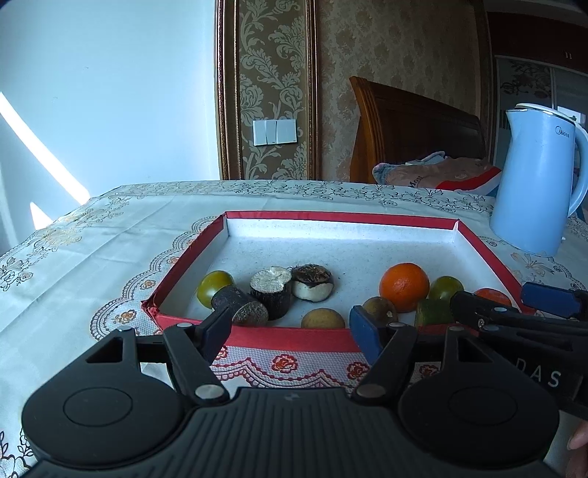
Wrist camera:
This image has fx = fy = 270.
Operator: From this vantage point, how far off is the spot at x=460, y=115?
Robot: 168.4 centimetres
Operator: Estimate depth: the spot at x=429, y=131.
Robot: 139.5 centimetres
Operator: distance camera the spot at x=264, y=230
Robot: 34.8 centimetres
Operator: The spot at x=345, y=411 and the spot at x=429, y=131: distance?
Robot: 172.7 centimetres
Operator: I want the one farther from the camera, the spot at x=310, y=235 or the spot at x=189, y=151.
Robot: The spot at x=189, y=151
